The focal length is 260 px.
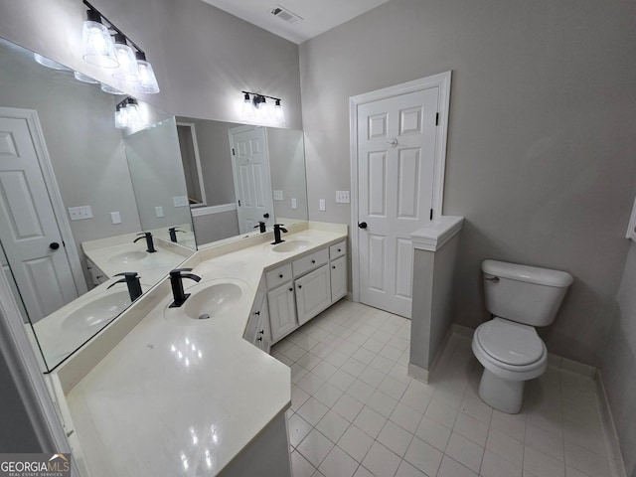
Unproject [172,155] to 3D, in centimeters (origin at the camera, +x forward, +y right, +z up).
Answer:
(172, -97, 56)

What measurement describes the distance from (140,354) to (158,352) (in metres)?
0.07

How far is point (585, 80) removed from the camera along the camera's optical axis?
1437 mm

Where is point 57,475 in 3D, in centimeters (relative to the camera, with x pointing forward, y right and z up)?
(35, -35, -32)

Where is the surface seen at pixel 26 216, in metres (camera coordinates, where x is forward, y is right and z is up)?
(0.76, -0.86, 0.07)

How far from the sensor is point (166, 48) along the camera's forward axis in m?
1.66

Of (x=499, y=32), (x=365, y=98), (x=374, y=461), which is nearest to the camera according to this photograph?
(x=374, y=461)

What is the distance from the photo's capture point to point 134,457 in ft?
2.05

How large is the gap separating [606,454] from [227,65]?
11.0 feet

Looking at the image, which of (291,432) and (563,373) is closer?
(291,432)

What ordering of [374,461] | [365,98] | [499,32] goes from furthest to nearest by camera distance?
[365,98]
[499,32]
[374,461]

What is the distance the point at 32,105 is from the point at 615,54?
2596 millimetres

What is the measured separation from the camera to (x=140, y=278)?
4.13 feet

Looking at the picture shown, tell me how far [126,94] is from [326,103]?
1703 millimetres

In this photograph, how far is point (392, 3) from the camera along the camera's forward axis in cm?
194

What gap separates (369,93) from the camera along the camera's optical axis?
7.21ft

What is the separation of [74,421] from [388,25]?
9.22 ft

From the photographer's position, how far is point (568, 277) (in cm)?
160

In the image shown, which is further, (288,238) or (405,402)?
(288,238)

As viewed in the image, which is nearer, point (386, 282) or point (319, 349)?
point (319, 349)

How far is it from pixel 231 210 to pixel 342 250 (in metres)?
1.15

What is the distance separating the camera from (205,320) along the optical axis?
118cm

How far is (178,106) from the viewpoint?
5.83 ft
